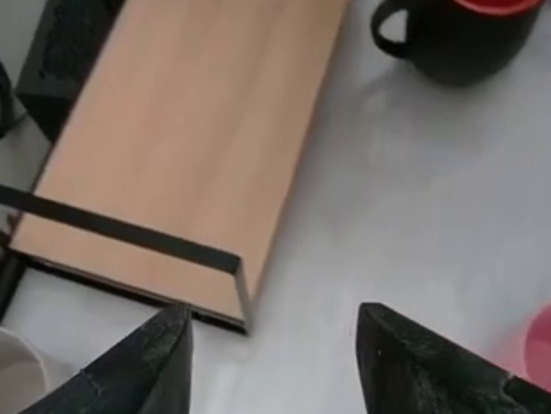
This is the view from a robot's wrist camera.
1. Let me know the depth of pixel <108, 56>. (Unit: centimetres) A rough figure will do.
50 cm
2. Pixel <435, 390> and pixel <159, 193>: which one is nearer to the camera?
pixel <435, 390>
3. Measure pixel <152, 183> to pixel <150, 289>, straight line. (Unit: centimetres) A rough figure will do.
9 cm
